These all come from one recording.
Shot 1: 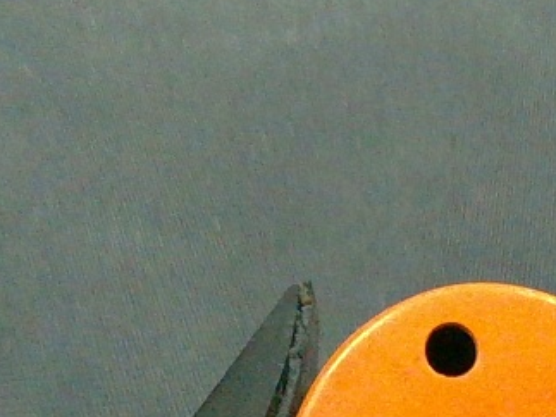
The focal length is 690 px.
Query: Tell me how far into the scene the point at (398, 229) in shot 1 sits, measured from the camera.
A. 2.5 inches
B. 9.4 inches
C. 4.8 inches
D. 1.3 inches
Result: B
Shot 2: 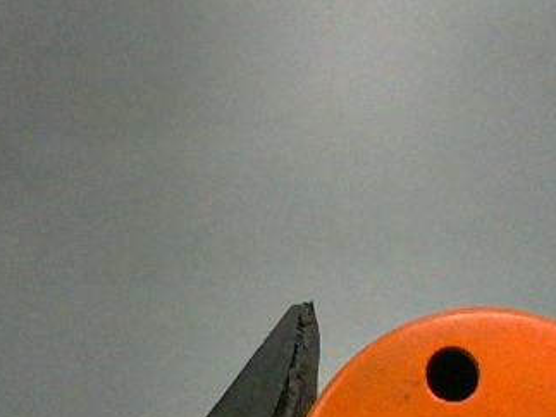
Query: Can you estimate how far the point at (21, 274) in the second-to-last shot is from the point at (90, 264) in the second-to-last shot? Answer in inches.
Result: 0.9 inches.
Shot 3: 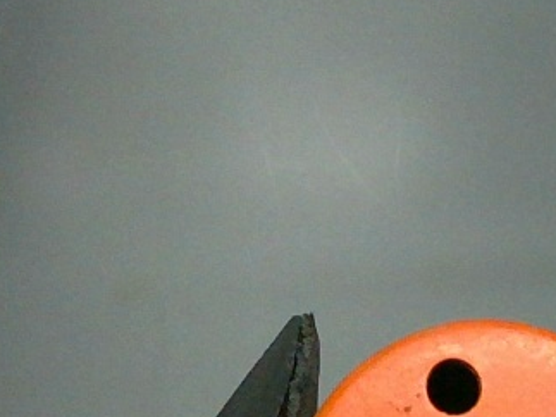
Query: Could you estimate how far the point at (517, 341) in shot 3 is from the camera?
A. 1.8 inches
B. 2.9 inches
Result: B
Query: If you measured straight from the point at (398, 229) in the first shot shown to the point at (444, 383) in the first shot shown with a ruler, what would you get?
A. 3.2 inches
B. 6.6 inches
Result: B
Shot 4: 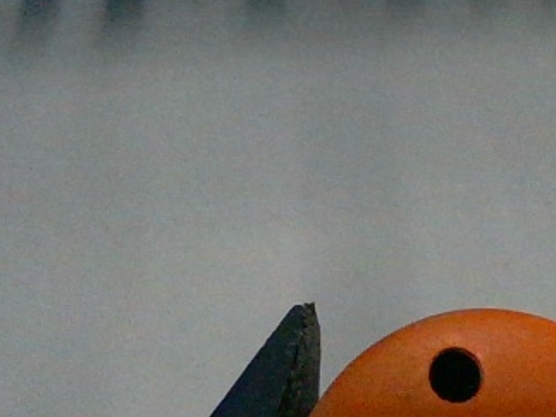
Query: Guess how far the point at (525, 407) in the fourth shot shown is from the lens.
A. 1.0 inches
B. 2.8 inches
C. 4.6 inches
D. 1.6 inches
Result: B
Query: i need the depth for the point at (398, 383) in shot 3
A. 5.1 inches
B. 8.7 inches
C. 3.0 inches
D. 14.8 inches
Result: C
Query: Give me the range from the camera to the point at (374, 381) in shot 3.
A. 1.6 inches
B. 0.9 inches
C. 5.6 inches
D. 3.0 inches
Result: D
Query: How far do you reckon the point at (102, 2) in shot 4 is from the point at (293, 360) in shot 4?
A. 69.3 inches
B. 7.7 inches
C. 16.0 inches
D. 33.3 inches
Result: D
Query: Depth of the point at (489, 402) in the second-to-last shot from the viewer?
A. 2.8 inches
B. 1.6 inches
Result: A
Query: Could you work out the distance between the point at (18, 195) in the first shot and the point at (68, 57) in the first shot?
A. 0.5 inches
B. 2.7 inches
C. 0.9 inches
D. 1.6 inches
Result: B
